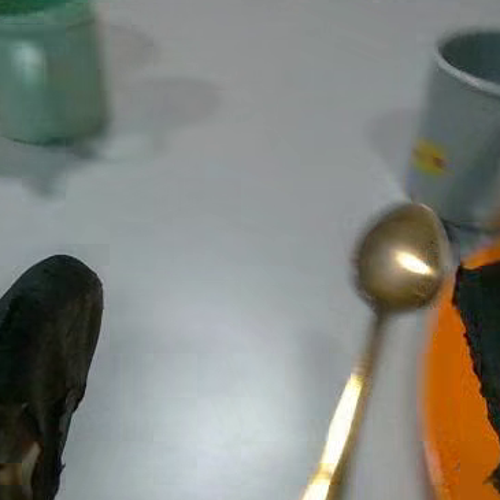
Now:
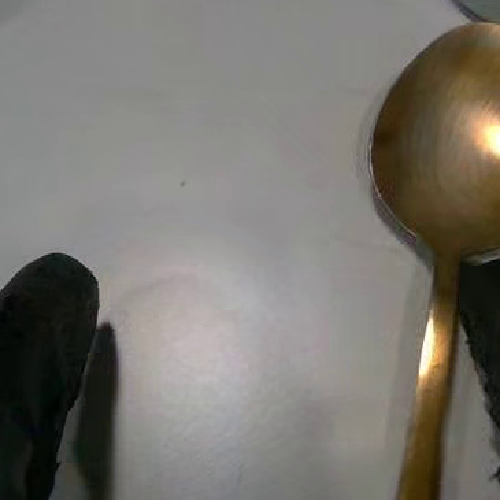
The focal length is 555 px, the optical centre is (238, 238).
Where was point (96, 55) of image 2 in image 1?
[205, 185]
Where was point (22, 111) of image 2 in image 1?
[164, 209]
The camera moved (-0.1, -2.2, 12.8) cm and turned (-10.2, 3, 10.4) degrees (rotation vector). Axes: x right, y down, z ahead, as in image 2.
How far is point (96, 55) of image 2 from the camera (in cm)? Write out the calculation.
Same point in image 1: (205, 185)
Lens distortion: small
With the camera's turn undone = (205, 185) rotated by (10.2, -3, -10.4) degrees = (156, 92)
Parallax in x = 156 - 96 = 60 px
Pixels from centre = 156 - 238 = -82 px
Depth = (focal length * move right - pixels from centre * move ahead) / parallax = (555 * (-0.1) - (-82) * 12.8) / 60 = (-55.5 - (-1049.6)) / 60 = 994.1 / 60 = 16.6 cm
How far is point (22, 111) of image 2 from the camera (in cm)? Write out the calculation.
Same point in image 1: (164, 209)
Lens distortion: small
With the camera's turn undone = (164, 209) rotated by (10.2, -3, -10.4) degrees = (119, 125)
Parallax in x = 119 - 22 = 97 px
Pixels from centre = 119 - 238 = -119 px
Depth = (focal length * move right - pixels from centre * move ahead) / parallax = (555 * (-0.1) - (-119) * 12.8) / 97 = (-55.5 - (-1523.2)) / 97 = 1467.7 / 97 = 15.1 cm
